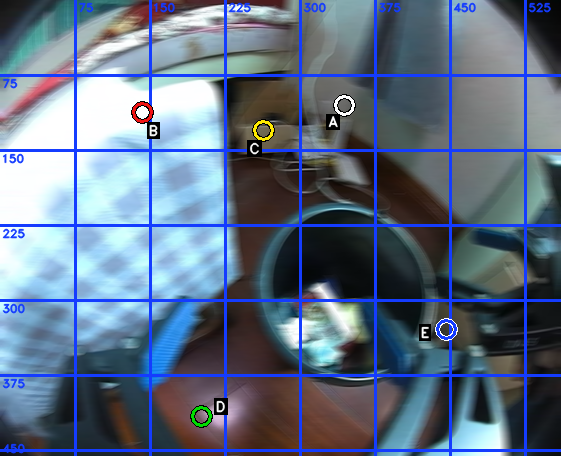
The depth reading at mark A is 70.1 centimetres.
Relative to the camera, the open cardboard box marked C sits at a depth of 66.0 centimetres.
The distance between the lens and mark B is 6.5 centimetres.
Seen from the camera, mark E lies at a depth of 40.0 centimetres.
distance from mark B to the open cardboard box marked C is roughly 67.4 centimetres
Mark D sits 30.9 centimetres from the camera.
